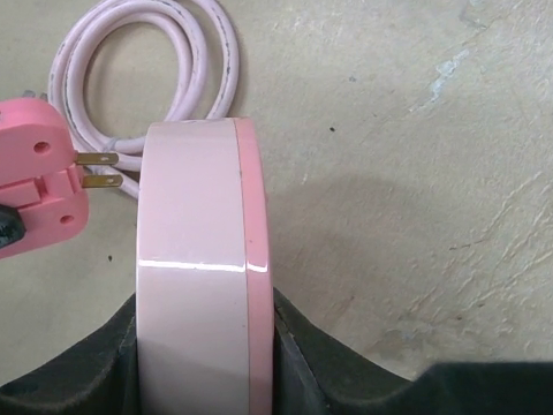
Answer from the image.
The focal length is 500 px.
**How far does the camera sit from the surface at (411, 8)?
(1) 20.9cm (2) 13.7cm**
(1) 20.9cm

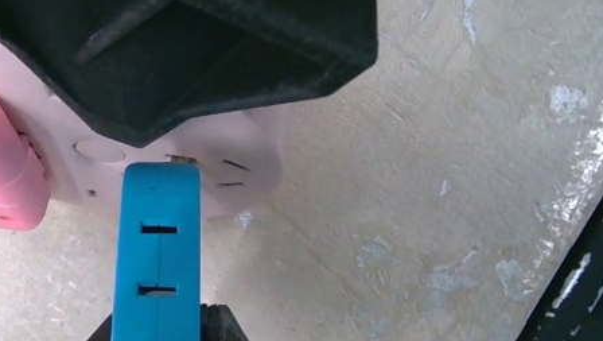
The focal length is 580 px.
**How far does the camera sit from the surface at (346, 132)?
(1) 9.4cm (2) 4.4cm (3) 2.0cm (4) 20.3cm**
(4) 20.3cm

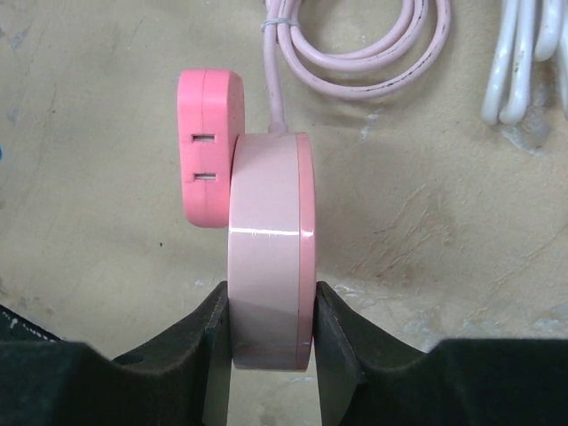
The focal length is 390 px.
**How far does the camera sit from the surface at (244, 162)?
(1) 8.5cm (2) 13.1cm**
(2) 13.1cm

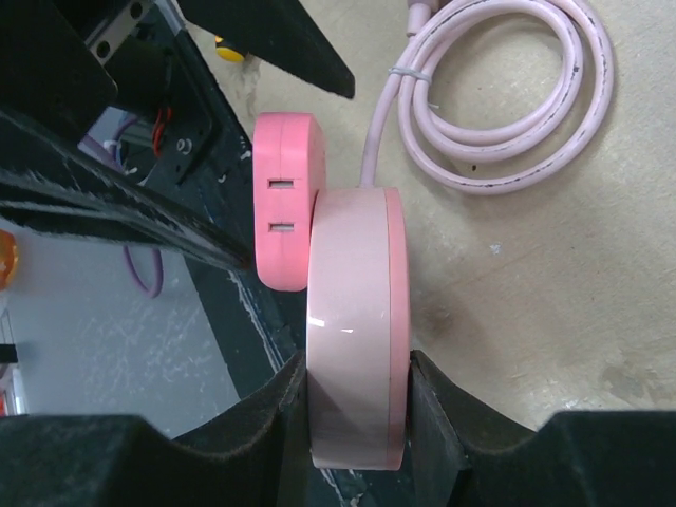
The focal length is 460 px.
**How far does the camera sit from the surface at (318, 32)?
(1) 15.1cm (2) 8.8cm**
(1) 15.1cm

